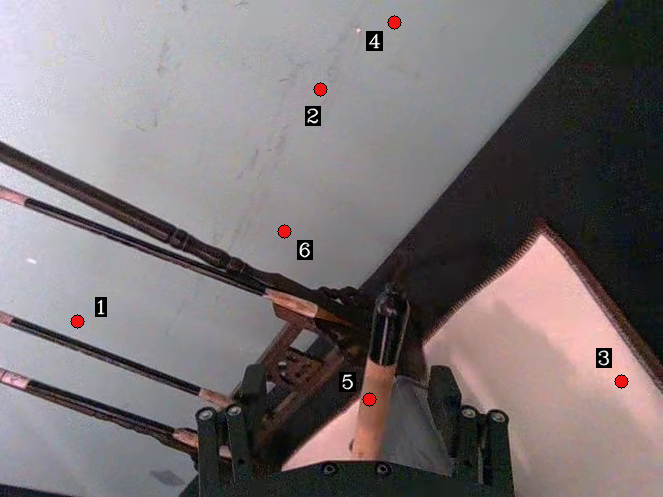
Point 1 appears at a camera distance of 554 mm.
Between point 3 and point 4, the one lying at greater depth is point 4.
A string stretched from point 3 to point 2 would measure 305 mm.
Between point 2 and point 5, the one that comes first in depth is point 5.
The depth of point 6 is 456 mm.
